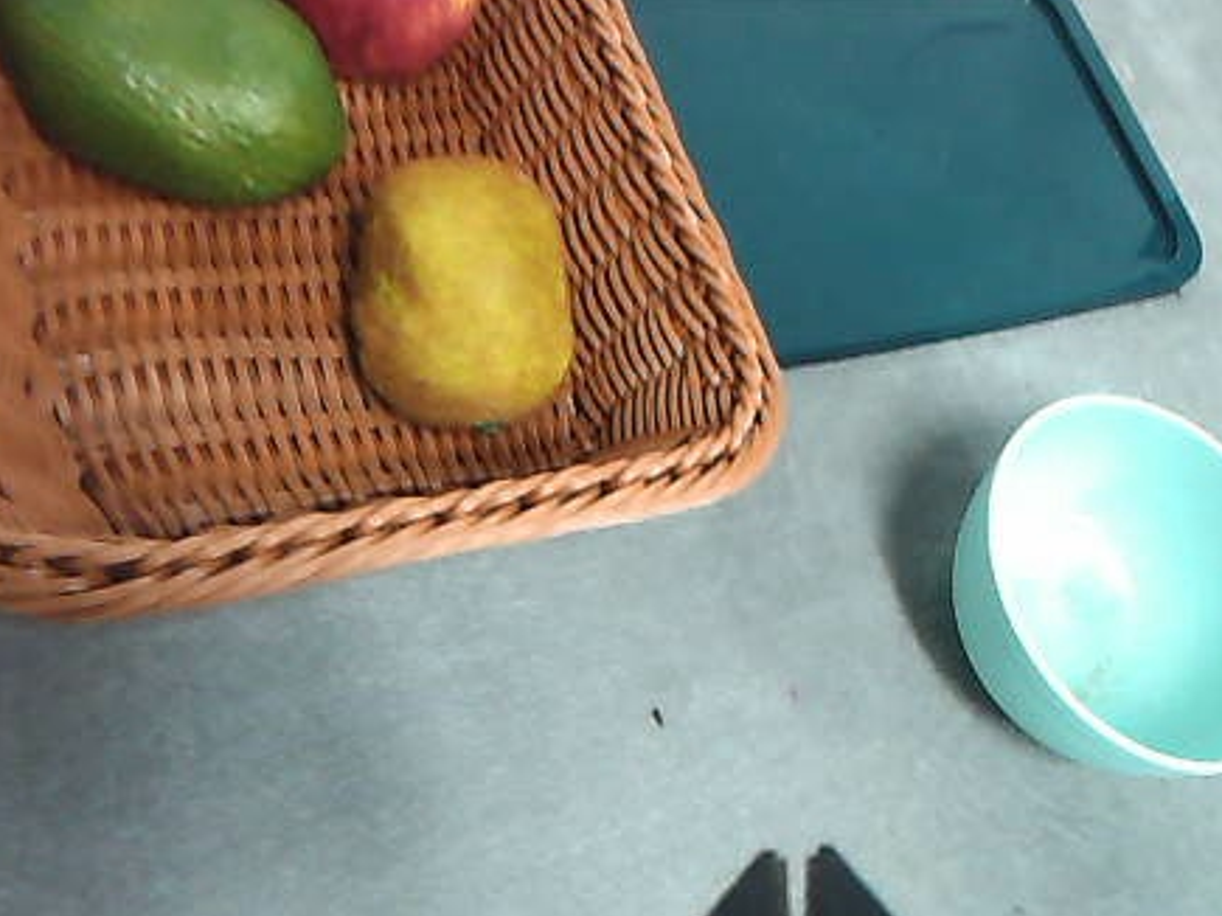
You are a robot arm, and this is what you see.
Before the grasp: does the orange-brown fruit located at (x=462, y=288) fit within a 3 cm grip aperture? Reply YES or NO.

NO

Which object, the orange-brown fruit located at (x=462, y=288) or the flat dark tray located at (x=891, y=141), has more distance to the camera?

Looks like the flat dark tray.

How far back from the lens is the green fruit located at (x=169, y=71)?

30.0 cm, roughly.

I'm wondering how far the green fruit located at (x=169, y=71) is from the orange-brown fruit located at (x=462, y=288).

Around 8.1 cm.

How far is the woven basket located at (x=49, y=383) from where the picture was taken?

Depth: 30.3 cm.

